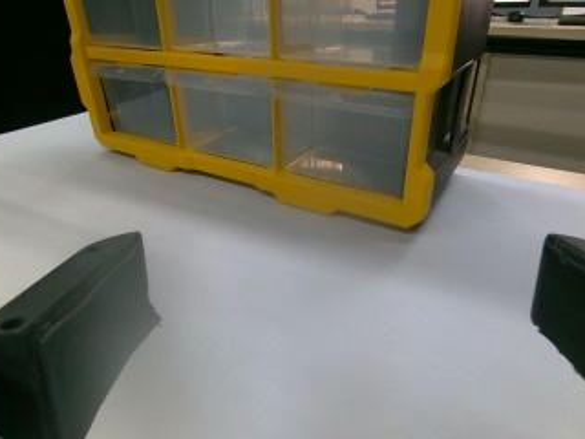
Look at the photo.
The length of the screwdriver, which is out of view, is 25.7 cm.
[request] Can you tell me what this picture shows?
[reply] A yellow and black organizer with clear drawers stands on a white surface, with two dark gripper fingers in the foreground.
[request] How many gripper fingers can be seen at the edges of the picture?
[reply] There are two gripper fingers in view.
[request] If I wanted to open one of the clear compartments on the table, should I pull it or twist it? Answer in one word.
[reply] Pull
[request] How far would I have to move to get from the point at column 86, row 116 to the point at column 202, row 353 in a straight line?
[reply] 546 millimeters
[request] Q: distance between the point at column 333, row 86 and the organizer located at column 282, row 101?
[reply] 53 millimeters
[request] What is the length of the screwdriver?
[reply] The screwdriver is 25.7 cm long.
